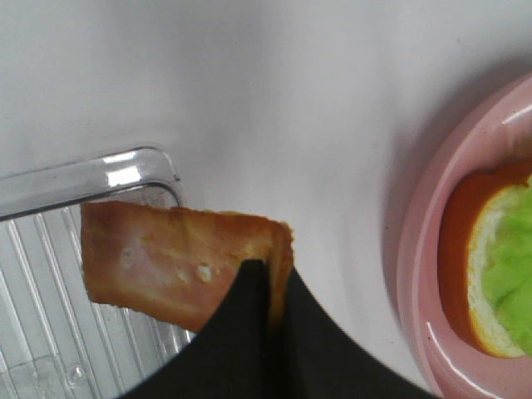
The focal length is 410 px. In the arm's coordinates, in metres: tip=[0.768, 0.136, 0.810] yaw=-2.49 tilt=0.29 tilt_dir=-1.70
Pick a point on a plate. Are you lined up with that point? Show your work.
Plate: pixel (494, 136)
Spot straight below the gripper: (228, 221)
Gap right in the image ≈ 0.135 m
Gap up in the image ≈ 0.042 m
Image right, in the arm's axes = (cos(yaw), sin(yaw)) = (cos(-2.49), sin(-2.49)) = (-0.795, -0.606)
Image up, in the arm's axes = (-sin(yaw), cos(yaw)) = (0.606, -0.795)
Move = gap right · image right + gap up · image up = 0.135 · (-0.795, -0.606) + 0.042 · (0.606, -0.795) = (-0.082, -0.115) m
Goal = tip + move = (0.768, 0.136) + (-0.082, -0.115) = (0.686, 0.021) m
Length of the move = √((-0.082)² + (-0.115)²) = 0.141 m
Lined up (within 0.02 m)? 0.141 ≥ 0.02, so no
